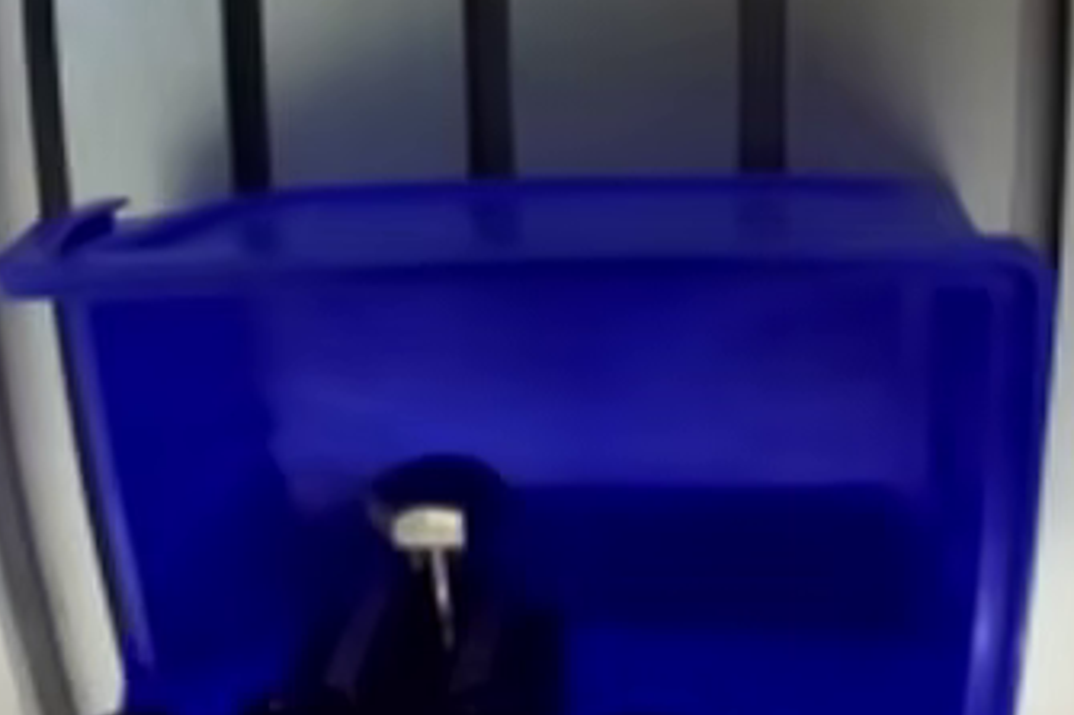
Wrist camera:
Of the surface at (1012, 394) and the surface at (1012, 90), the surface at (1012, 394) is higher.
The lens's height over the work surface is 21.6 centimetres.
